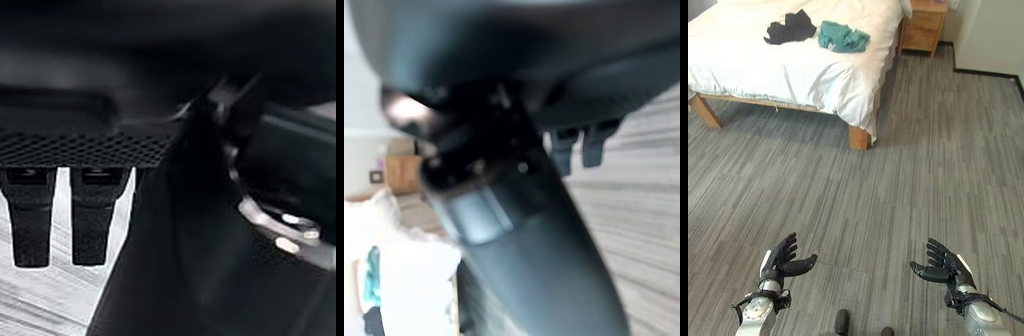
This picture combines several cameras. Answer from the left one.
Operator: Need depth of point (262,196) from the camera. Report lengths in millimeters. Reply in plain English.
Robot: The range from the camera to point (262,196) is 62 millimeters.
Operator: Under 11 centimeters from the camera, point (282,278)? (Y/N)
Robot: Y.
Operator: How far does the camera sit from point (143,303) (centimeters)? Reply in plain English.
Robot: From the viewpoint of this photo, point (143,303) is 6.0 centimeters away.
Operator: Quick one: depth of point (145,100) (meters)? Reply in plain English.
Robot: The range from the camera to point (145,100) is 0.061 meters.
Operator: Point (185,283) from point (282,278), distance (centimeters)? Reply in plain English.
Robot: distance from point (185,283) to point (282,278) is roughly 1.0 centimeters
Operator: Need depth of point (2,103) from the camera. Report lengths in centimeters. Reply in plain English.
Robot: Looking through the camera, point (2,103) is about 6.0 centimeters away.
